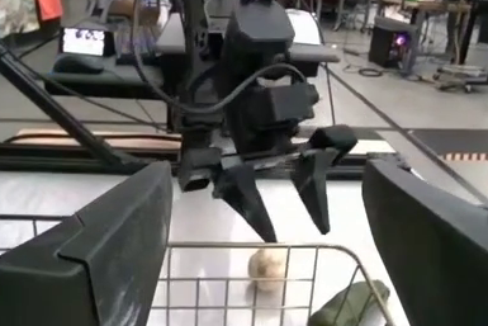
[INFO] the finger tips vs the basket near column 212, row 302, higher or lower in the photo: higher
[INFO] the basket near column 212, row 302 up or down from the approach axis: down
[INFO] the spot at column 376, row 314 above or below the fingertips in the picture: below
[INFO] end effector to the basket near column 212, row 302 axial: 0.25 m
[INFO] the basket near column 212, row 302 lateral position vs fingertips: left: 0.03 m
